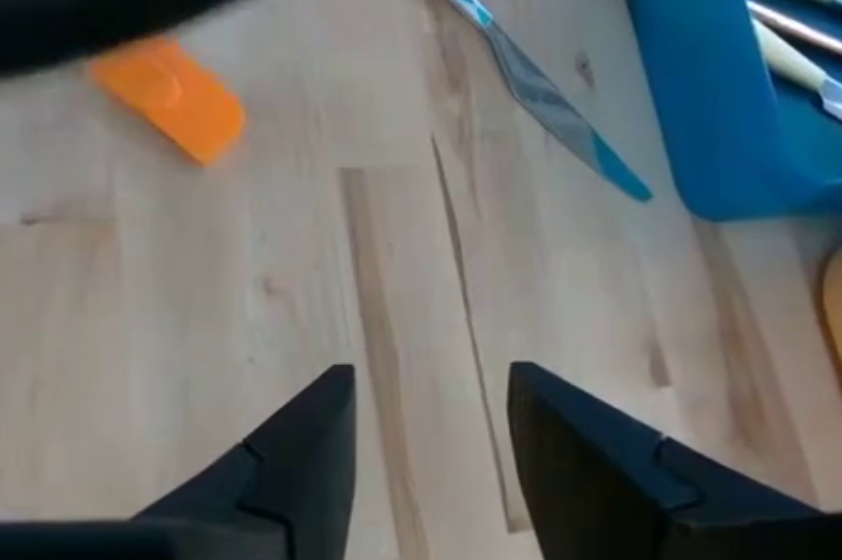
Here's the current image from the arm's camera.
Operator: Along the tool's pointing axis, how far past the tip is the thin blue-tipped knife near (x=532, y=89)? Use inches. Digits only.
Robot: 8.0
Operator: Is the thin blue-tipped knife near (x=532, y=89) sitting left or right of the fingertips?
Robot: right
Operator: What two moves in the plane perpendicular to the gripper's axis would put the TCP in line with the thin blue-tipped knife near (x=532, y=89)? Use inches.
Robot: right 2.2 and up 1.7
